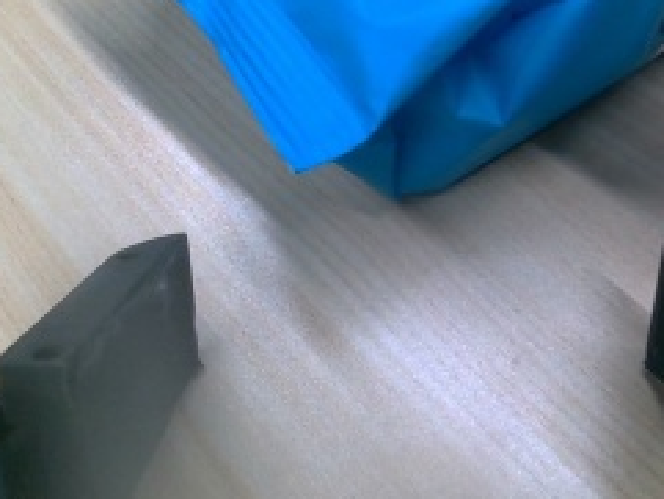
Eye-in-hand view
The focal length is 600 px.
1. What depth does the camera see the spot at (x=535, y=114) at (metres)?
0.098 m
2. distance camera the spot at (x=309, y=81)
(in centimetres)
8.8 cm
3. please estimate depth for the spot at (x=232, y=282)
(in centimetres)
11.2 cm
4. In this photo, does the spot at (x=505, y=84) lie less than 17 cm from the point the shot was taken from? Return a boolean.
true
